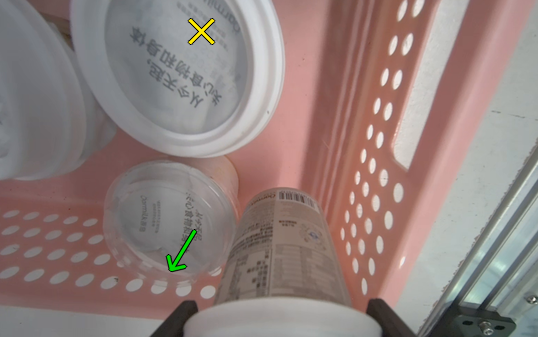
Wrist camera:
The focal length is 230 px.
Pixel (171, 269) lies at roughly 137 mm from the camera.
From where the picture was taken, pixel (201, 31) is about 85 mm away.
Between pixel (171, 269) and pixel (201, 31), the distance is 120 mm.
